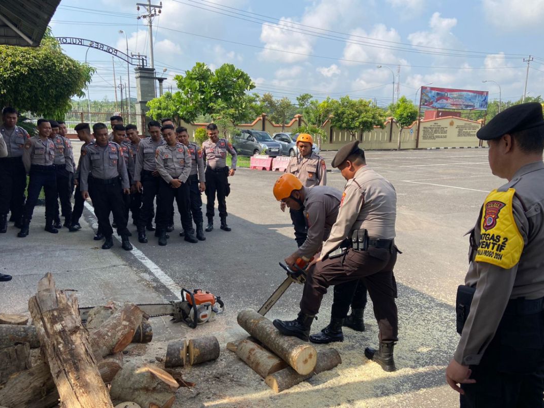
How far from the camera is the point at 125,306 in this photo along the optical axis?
122 inches

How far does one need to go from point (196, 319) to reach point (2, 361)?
4.92 ft

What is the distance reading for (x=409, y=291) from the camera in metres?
4.92

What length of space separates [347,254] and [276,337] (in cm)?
84

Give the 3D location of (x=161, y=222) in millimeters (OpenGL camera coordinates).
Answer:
(-1778, -292, -6777)

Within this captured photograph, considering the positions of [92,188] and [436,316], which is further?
[92,188]

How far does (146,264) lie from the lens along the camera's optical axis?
5.72 meters

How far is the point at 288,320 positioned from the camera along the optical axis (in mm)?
4142

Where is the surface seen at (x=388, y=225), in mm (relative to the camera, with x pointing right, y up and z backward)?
(903, -168, -3226)

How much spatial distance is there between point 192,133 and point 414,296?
79.3 feet

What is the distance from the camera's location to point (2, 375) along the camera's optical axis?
2.74m

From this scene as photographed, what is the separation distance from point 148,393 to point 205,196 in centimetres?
872

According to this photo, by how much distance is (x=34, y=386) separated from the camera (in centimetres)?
252

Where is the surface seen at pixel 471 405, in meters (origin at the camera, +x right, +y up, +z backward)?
(0.91, -0.92, -1.89)

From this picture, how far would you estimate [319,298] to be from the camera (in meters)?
3.32

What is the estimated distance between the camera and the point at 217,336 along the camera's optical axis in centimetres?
376

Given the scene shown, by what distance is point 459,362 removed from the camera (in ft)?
5.91

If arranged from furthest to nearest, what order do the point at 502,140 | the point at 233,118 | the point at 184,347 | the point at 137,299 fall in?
the point at 233,118, the point at 137,299, the point at 184,347, the point at 502,140

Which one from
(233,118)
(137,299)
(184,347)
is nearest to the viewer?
(184,347)

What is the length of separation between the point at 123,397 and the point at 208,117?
72.4 feet

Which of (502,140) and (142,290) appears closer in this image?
(502,140)

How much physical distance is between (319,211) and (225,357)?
142 centimetres

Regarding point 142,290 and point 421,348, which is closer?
point 421,348
